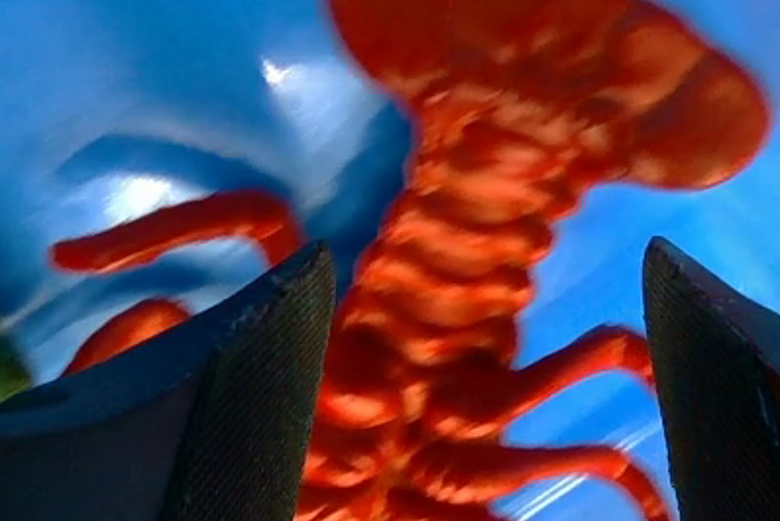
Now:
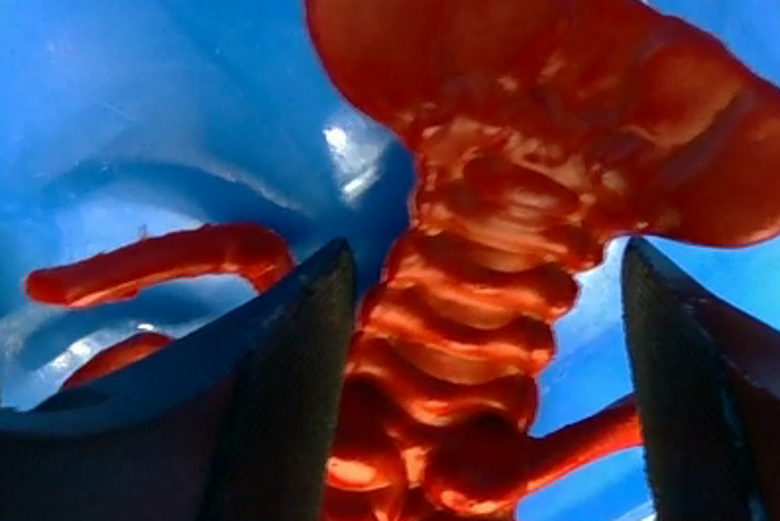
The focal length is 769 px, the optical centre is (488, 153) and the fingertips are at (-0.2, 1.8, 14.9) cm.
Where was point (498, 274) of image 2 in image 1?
[485, 226]
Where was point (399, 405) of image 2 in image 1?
[398, 349]
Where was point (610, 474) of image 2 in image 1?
[582, 397]
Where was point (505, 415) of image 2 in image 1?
[492, 352]
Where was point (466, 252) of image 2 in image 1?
[457, 207]
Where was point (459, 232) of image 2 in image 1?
[452, 190]
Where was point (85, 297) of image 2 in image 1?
[109, 264]
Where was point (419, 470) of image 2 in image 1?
[417, 405]
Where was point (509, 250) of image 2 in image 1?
[496, 204]
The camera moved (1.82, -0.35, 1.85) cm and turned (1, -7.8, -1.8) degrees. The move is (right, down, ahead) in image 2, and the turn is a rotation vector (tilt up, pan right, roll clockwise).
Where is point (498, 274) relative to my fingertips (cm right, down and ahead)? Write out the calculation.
Match in image 1: (485, 226)
Lens distortion: small
With the camera's turn undone = (485, 226) rotated by (-1, 7.8, 1.8) degrees = (588, 242)
Shift in x = 588 - 498 = 90 px
Pixels from centre = 588 - 488 = 100 px
Depth = (focal length * move right - pixels from centre * move ahead) / shift = (769 * 1.82 - 100 * 1.85) / 90 = (1399.58 - 185) / 90 = 1214.58 / 90 = 13.5 cm
Right of the camera = (x - centre x) * depth / focal length = (498 - 488) * 13.5 / 769 = 0.2 cm
Down from the camera = (y - centre y) * depth / focal length = (274 - 153) * 13.5 / 769 = 2.1 cm
From the fingertips = (right, down, depth) - fingertips = (0.2, 2.1, 13.5) - (-0.2, 1.8, 14.9) = (0.4, 0.3, -1.4) cm
Would the fingertips close on that exact spot? yes
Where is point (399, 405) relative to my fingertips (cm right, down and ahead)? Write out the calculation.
Match in image 1: (398, 349)
Lens distortion: small
With the camera's turn undone = (398, 349) rotated by (-1, 7.8, 1.8) degrees = (497, 361)
Shift in x = 497 - 399 = 98 px
Pixels from centre = 497 - 488 = 9 px
Depth = (focal length * move right - pixels from centre * move ahead) / shift = (769 * 1.82 - 9 * 1.85) / 98 = (1399.58 - 16.65) / 98 = 1382.93 / 98 = 14.1 cm
Right of the camera = (x - centre x) * depth / focal length = (399 - 488) * 14.1 / 769 = -1.6 cm
Down from the camera = (y - centre y) * depth / focal length = (405 - 153) * 14.1 / 769 = 4.6 cm
From the fingertips = (right, down, depth) - fingertips = (-1.6, 4.6, 14.1) - (-0.2, 1.8, 14.9) = (-1.4, 2.8, -0.8) cm
Would the fingertips close on that exact spot? maybe
